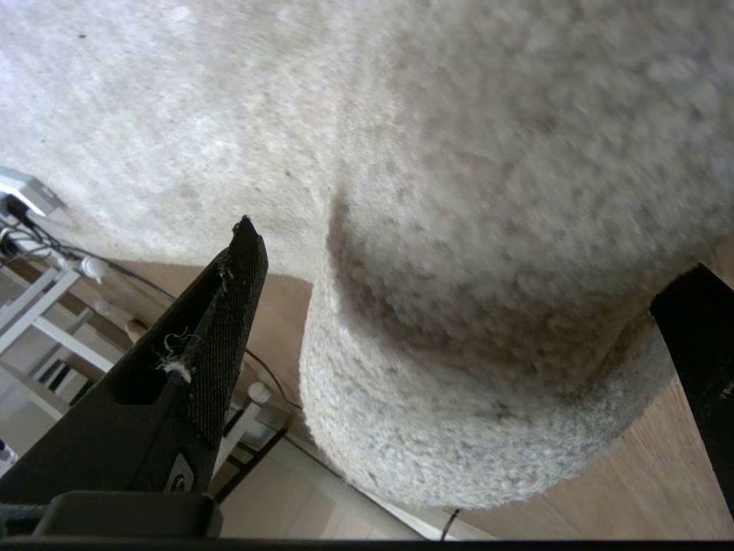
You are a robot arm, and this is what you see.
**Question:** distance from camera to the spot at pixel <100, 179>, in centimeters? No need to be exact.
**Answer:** 56 centimeters.

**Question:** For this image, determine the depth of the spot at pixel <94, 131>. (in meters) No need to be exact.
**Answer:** 0.45 meters.

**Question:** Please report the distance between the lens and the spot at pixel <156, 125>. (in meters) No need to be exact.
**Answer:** 0.38 meters.

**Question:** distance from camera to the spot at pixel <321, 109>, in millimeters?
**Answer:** 257 millimeters.

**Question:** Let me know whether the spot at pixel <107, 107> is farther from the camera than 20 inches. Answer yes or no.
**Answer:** No.

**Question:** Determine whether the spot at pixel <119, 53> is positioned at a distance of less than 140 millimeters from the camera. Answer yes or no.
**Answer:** No.

